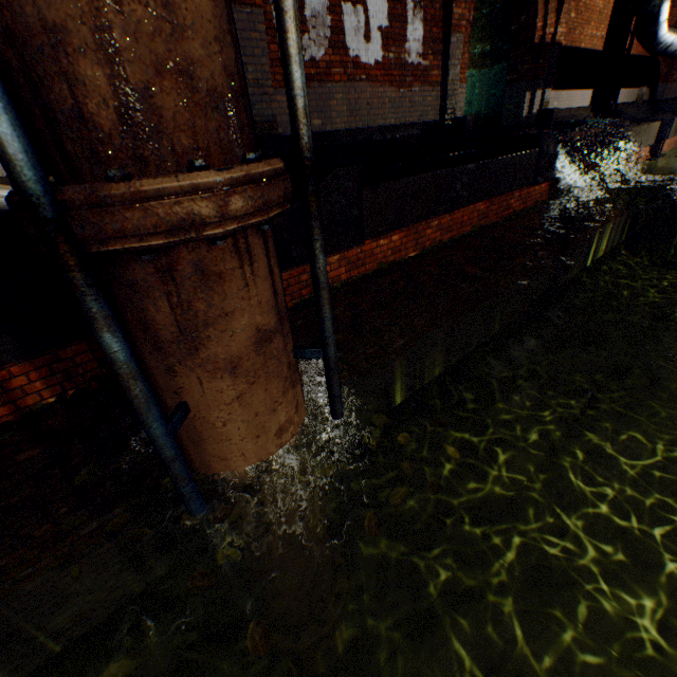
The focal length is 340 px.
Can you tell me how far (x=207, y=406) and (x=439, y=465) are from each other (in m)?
5.57

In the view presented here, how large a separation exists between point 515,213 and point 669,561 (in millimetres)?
6649

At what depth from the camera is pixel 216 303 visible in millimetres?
1664

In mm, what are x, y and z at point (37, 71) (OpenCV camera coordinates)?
(-1011, -898, 1138)

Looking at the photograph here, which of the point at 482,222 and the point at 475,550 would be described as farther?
the point at 482,222

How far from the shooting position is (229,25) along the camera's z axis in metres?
1.41

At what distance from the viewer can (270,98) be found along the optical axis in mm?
5320

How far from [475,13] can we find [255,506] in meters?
14.9

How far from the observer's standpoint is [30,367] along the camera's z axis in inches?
113

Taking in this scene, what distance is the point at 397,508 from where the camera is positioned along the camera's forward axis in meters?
5.75

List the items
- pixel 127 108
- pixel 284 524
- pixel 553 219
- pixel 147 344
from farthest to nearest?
pixel 553 219, pixel 284 524, pixel 147 344, pixel 127 108

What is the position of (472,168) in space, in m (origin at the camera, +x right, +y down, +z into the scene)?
(2.29, -2.90, 5.79)

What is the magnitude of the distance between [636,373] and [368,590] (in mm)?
8419

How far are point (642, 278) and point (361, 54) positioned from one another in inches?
509

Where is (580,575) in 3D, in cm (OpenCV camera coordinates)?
(357, 351, 500)

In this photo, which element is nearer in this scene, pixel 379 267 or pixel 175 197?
pixel 175 197

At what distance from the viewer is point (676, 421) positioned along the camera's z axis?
7.14 metres

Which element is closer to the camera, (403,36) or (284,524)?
(284,524)

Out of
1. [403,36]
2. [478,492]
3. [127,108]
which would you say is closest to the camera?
[127,108]

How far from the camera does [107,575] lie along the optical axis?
4039mm

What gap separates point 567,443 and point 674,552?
2.11 meters

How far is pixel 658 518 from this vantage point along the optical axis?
568 centimetres

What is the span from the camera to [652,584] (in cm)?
491
